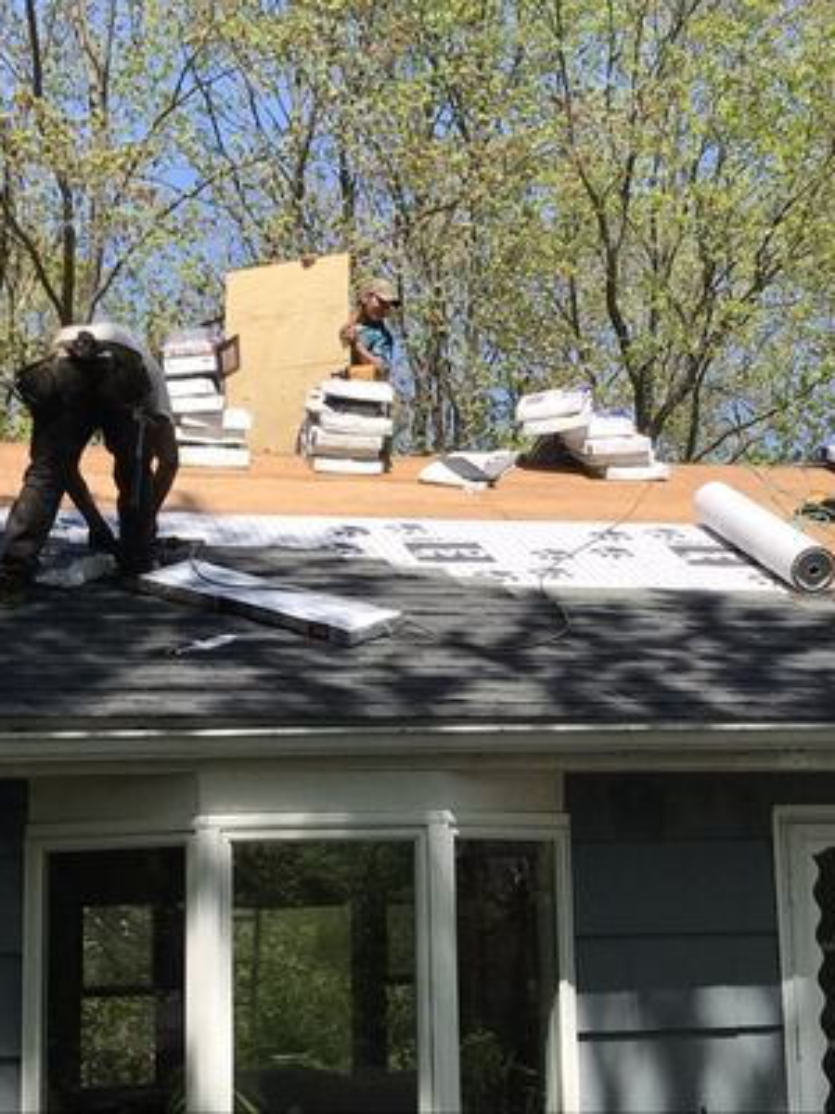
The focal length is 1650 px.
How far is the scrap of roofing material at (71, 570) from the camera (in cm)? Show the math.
Edges: (36, 580), (116, 564)
True span: about 31.4 cm
Span in pixels = sqrt((116 - 36)^2 + (580 - 564)^2) = 82 px
Distance from the camera = focal length * true span / span in pixels = 1650 * 31.4 / 82 = 631.8 cm
